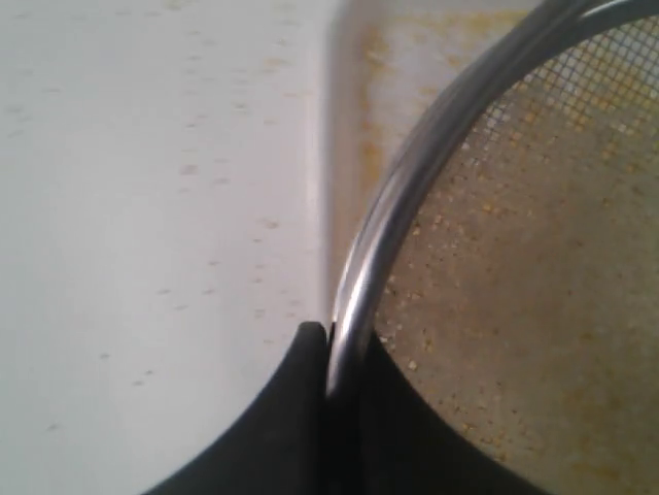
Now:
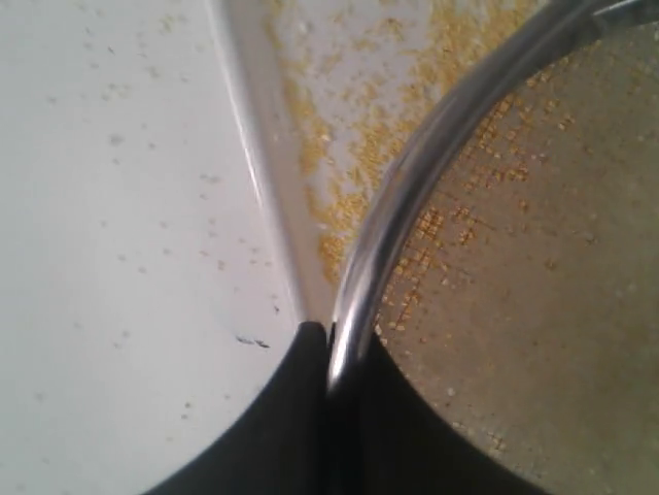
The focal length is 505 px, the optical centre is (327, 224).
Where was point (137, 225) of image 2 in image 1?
[165, 269]
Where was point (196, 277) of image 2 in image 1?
[215, 328]
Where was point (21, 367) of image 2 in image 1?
[27, 400]
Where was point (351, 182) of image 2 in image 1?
hidden
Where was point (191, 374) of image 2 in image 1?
[197, 427]
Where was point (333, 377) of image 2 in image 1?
moved
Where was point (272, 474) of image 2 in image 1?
on the gripper
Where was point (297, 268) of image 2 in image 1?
hidden
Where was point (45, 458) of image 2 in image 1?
out of view
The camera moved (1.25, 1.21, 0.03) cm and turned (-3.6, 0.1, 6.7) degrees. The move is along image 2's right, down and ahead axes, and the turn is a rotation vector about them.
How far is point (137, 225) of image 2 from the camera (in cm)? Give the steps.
Same point in image 1: (165, 269)
Lens distortion: small
Corrected for the turn = (165, 269) rotated by (3.6, -0.1, -6.7) degrees = (169, 256)
Shift in x = 169 - 137 = 32 px
Pixels from centre = 169 - 327 = -158 px
Depth = (focal length * move right - pixels from centre * move ahead) / shift = (505 * 1.25 - (-158) * 0.03) / 32 = (631.25 - (-4.74)) / 32 = 635.99 / 32 = 19.9 cm
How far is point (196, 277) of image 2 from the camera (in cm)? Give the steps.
Same point in image 1: (215, 328)
Lens distortion: small
Corrected for the turn = (215, 328) rotated by (3.6, -0.1, -6.7) degrees = (226, 308)
Shift in y = 308 - 277 = 31 px
Pixels from centre = 308 - 224 = 84 px
Depth = (focal length * move down - pixels from centre * move ahead) / shift = (505 * 1.21 - 84 * 0.03) / 31 = (611.05 - 2.52) / 31 = 608.53 / 31 = 19.6 cm
